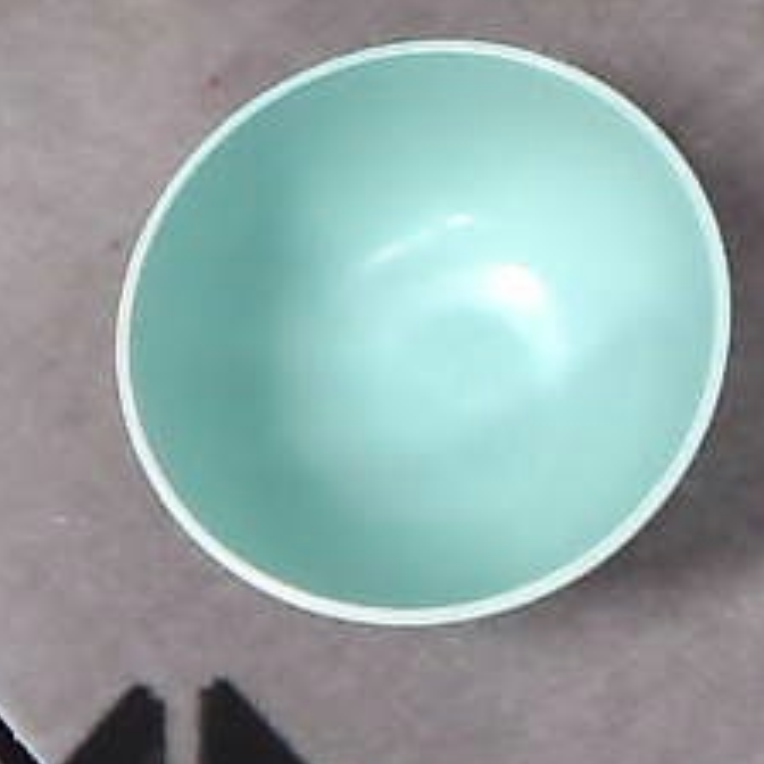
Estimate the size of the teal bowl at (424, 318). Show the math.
True span ≈ 12.5 cm
Edge pixels: (121, 332), (728, 332)
Apparent span = 728 - 121 = 607 px
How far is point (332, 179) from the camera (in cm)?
35.0
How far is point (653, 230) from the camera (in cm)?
32.1
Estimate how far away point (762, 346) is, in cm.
33.2
